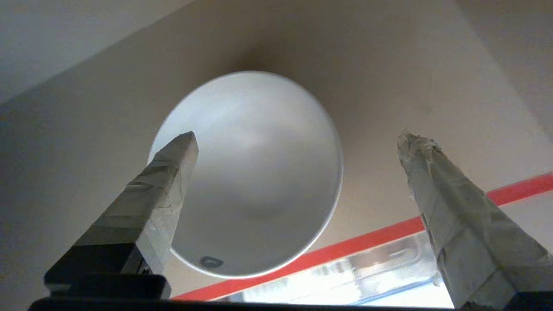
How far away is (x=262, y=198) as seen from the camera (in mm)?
191

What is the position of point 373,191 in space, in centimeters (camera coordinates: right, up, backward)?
(6.4, -2.4, -18.8)

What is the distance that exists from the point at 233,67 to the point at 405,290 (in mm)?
319

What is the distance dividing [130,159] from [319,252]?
0.612 ft

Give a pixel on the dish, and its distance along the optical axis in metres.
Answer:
[255, 172], 0.197 metres

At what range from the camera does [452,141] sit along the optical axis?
0.181 meters

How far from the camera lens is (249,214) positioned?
186 millimetres

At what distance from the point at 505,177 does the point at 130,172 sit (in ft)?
0.934

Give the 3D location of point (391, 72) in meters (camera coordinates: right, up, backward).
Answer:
(0.084, 0.062, -0.203)

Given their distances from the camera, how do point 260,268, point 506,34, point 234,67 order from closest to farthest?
point 260,268 < point 506,34 < point 234,67

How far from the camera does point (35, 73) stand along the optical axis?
0.304 meters

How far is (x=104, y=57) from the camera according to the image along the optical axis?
11.68 inches

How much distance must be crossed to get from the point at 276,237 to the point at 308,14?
0.619ft

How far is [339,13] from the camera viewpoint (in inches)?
9.04

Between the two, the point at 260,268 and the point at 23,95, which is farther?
the point at 23,95

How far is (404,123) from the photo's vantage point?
0.631 feet

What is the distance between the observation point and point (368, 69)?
209 millimetres

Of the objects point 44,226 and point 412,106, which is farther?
point 44,226
